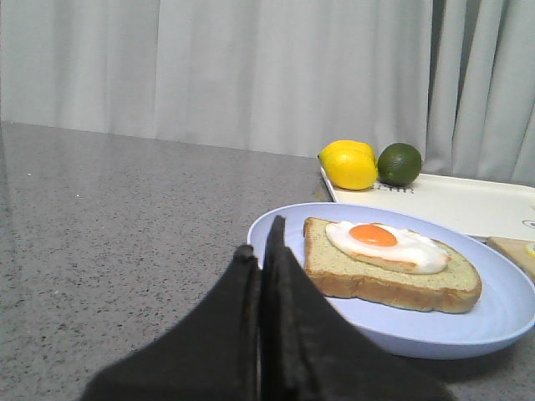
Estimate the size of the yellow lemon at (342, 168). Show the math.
True size ≈ 7.4 cm
Endpoints: (324, 168), (376, 168)
Size in the image = 376 - 324 = 52 px
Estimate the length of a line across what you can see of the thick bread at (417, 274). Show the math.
True size ≈ 13.6 cm
Endpoints: (305, 253), (482, 287)
Size in the image = √((482 - 305)² + (287 - 253)²) = 180 px
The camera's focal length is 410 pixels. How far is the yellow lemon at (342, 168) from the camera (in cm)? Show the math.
Distance = focal length × true size / size in the image = 410 × 7.4 / 52 = 58.3 cm
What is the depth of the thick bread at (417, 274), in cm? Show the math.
Distance = focal length × true size / size in the image = 410 × 13.6 / 180 = 31.0 cm
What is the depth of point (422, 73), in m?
0.735
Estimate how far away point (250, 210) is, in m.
0.483
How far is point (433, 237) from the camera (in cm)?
40.8
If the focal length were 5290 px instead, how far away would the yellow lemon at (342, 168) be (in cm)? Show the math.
Distance = focal length × true size / size in the image = 5290 × 7.4 / 52 = 752.8 cm
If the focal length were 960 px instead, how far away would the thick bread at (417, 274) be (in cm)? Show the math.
Distance = focal length × true size / size in the image = 960 × 13.6 / 180 = 72.5 cm
